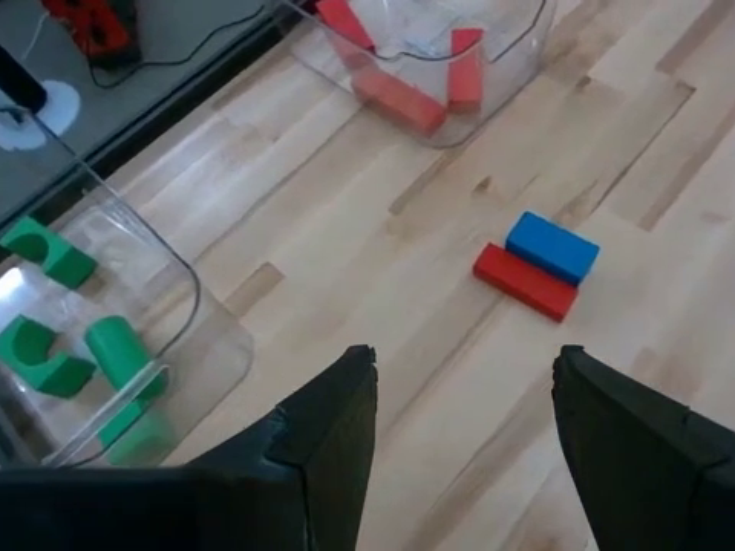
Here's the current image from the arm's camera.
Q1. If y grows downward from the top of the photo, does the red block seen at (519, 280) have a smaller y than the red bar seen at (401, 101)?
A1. No.

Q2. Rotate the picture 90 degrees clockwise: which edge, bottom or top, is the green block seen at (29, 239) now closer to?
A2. Top.

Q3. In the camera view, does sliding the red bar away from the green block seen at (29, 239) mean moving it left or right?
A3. Right.

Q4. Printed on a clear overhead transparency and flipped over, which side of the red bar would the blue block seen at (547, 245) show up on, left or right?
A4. Left.

